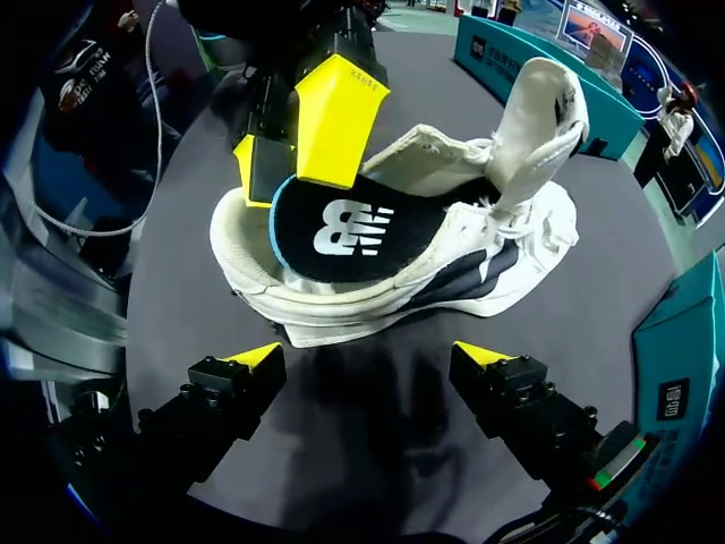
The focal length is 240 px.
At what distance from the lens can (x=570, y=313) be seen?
17.0 centimetres

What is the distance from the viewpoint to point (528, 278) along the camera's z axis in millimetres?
150

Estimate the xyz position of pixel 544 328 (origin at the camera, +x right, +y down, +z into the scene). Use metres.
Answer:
(0.160, 0.061, 0.168)

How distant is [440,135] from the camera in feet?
0.35

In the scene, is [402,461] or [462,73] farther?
[462,73]

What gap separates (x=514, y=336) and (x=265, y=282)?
0.19 metres

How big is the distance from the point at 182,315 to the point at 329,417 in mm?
175

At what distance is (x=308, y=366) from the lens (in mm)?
169

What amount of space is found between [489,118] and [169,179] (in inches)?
20.65

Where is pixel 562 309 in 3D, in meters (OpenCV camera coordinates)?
(0.189, 0.048, 0.172)

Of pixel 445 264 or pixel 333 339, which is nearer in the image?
pixel 445 264

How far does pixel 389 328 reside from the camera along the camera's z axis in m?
0.18

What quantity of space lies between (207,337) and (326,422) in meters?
0.13

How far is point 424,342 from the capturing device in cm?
17.3

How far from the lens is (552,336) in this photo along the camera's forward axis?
16.4cm

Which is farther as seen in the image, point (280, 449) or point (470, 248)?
point (280, 449)

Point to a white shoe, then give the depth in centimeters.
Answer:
[453, 266], 11.1 centimeters

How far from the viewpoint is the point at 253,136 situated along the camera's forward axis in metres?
0.09
